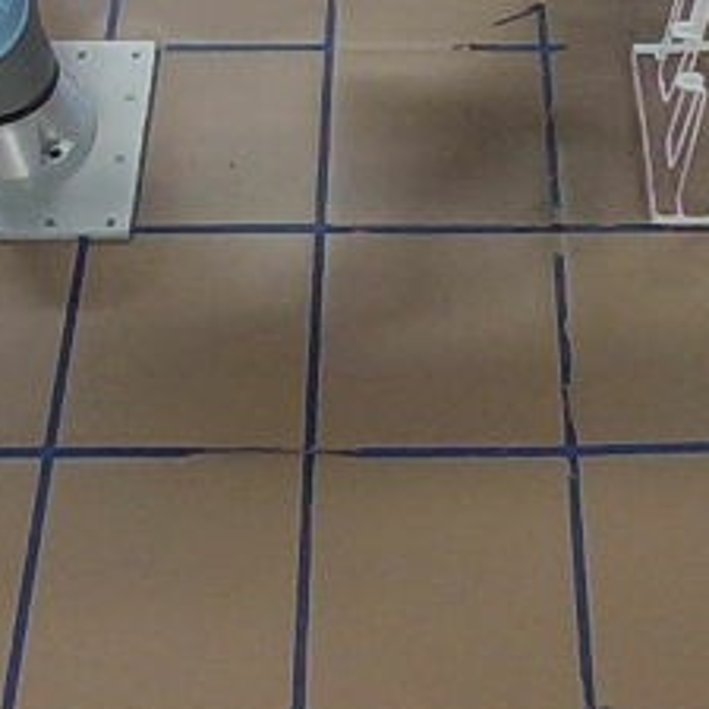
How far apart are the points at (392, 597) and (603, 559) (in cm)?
18.6
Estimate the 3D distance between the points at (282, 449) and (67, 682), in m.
0.263
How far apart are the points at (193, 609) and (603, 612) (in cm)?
34.9
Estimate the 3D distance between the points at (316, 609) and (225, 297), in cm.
32.4
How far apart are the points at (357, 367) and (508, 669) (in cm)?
30.8
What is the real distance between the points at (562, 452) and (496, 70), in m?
0.449
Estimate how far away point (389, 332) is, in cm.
112.4
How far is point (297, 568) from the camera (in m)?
1.008
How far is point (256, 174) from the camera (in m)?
1.216
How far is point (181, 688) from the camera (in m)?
0.960
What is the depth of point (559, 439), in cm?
106.4
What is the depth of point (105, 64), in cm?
127.4
